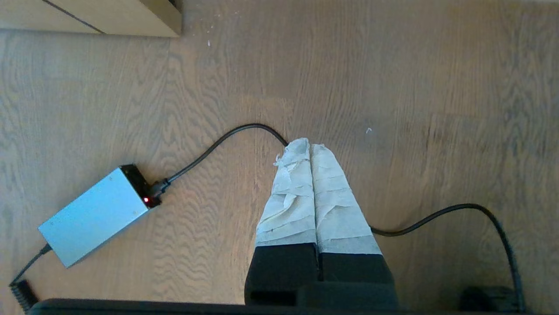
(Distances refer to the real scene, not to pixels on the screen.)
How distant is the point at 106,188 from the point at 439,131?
2.180 ft

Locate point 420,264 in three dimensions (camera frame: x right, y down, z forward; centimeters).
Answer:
(28.6, 20.9, 57.5)

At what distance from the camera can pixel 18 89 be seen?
0.600 metres

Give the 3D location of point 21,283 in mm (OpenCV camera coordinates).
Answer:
(-577, 269, 623)

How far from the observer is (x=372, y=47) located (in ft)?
1.810

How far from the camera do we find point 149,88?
1.912 ft

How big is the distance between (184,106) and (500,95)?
0.624 metres

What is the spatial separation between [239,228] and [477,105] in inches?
20.97

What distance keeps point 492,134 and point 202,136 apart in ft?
1.894

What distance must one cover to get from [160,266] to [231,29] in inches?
20.46

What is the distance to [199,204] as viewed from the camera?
593mm

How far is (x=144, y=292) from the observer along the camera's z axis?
2.030ft

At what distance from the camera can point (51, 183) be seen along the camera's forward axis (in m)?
0.610

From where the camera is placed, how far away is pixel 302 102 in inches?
22.32

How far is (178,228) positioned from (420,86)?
0.572 m

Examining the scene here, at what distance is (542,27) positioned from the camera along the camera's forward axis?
530 mm

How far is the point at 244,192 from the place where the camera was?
58.6cm

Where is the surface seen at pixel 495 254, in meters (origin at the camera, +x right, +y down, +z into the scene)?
(0.432, 0.187, 0.564)
